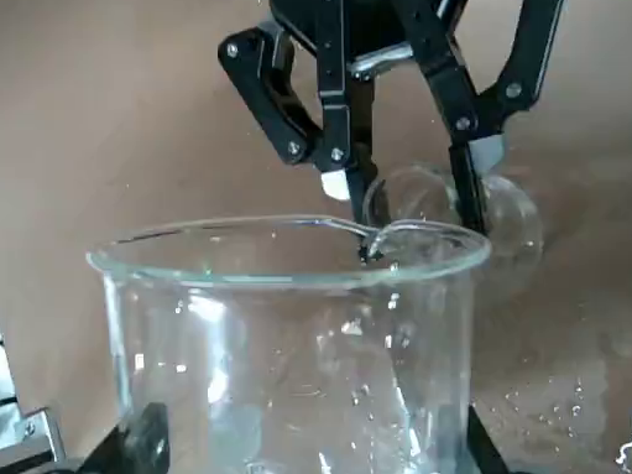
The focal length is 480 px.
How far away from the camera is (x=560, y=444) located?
0.30m

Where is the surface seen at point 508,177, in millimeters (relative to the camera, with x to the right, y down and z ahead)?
(132, -40, 324)

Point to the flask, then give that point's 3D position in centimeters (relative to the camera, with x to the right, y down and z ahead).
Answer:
(500,219), at (12.6, -1.2, 32.3)

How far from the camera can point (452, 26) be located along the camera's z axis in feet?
0.52

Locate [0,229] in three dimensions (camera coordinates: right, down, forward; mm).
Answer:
(-318, -7, 493)

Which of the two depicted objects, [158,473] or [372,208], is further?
[372,208]

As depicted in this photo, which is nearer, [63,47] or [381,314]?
[381,314]

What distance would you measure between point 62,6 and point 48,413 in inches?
15.52

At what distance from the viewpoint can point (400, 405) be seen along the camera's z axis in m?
0.19

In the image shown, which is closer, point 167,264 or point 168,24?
point 167,264

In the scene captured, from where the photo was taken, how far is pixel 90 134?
46.1 centimetres

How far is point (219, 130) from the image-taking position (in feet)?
1.35

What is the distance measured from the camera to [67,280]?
45.5 centimetres

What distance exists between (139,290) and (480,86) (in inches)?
11.02

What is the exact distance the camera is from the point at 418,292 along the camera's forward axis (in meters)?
0.20

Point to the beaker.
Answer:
(294, 371)

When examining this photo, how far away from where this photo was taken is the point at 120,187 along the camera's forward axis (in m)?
0.44

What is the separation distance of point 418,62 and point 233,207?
264 millimetres

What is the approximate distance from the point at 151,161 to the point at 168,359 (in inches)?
12.25
